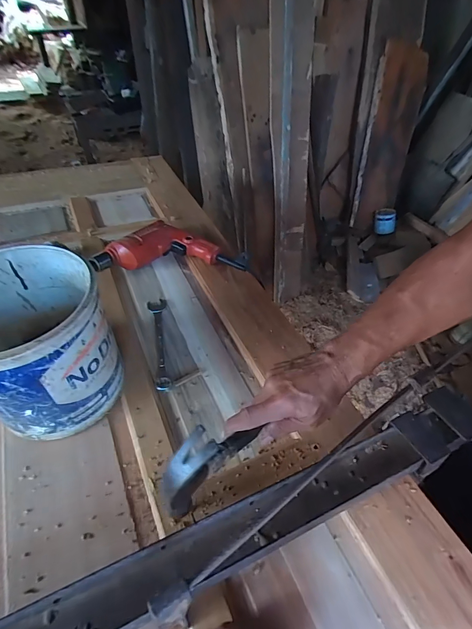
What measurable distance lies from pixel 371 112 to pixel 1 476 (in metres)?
2.056

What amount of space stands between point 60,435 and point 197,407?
18.4 cm

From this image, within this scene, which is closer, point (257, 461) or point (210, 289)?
point (257, 461)

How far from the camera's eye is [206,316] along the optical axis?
0.631 metres

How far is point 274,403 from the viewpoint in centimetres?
35.6

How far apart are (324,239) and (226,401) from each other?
1.516m

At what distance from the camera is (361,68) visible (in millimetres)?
1629

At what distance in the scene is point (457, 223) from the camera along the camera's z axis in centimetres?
202.4

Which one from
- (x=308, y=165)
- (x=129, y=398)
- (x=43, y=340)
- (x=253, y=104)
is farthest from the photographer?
(x=308, y=165)

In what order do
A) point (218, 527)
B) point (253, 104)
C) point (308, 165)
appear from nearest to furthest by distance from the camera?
1. point (218, 527)
2. point (253, 104)
3. point (308, 165)

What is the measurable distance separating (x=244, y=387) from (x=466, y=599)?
1.123 ft

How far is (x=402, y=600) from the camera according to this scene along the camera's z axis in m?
0.354

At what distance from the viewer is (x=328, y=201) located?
6.719ft

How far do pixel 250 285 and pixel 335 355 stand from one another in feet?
1.079

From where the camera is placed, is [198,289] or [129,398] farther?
[198,289]

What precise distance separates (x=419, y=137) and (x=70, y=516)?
2378mm

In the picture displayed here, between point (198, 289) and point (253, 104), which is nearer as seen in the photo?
point (198, 289)

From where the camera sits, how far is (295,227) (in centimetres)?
145.7

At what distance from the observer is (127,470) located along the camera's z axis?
42.8 cm

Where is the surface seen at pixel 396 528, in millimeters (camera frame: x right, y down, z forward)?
(190, 254, 397)

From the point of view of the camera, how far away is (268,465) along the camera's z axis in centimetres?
43.4

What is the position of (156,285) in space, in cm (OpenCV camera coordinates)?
(-16.0, -5.8, 67.6)

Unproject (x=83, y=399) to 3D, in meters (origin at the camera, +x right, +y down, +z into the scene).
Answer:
(-0.192, 0.107, 0.422)
